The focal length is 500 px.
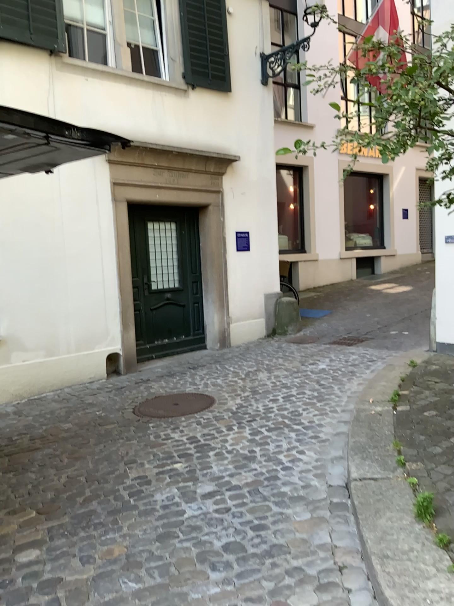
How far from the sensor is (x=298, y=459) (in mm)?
3180

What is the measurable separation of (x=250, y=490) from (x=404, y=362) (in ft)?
8.94

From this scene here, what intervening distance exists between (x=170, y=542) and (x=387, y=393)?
91.9 inches

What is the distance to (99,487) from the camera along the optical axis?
2.94 metres

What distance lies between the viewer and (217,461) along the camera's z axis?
320 cm

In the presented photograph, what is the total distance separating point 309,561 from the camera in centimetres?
216

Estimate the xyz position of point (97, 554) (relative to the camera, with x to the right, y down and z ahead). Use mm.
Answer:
(-593, 1143, 2283)

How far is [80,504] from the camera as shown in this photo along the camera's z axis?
2760mm

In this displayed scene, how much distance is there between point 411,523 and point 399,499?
8.6 inches

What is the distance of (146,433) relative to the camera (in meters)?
3.78

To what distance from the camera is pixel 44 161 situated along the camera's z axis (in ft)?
9.85

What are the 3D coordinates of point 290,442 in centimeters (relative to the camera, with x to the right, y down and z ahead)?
(43, 97, 344)

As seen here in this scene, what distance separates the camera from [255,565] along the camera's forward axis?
214 centimetres

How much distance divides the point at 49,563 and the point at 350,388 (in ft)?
9.68

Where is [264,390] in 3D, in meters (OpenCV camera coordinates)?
(0.34, 0.83, 4.67)

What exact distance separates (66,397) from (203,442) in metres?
2.01

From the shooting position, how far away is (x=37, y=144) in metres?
2.76
